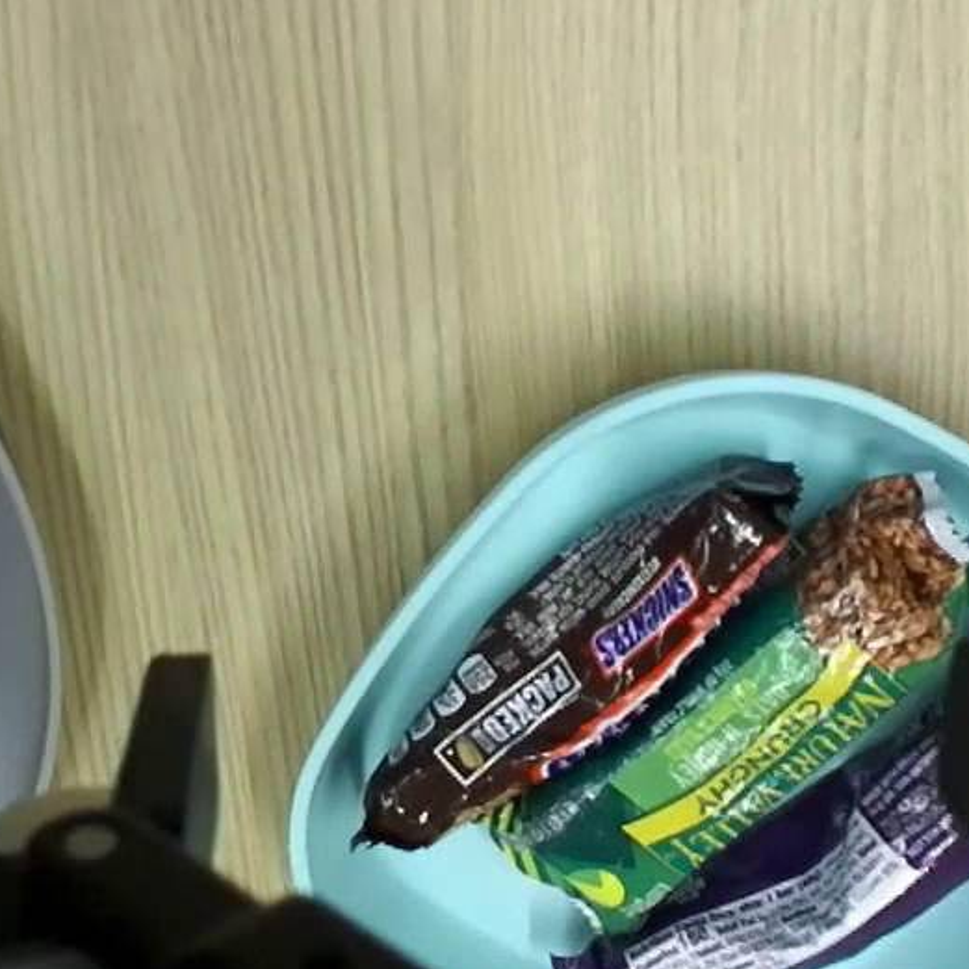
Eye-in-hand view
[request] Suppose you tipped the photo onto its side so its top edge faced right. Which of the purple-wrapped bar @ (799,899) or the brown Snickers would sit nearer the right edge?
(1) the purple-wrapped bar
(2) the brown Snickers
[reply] 2
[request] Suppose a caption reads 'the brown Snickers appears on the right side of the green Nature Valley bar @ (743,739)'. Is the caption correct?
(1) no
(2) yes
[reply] 1
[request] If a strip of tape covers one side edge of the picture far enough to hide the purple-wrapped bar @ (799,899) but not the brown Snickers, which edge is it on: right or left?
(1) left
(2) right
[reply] 2
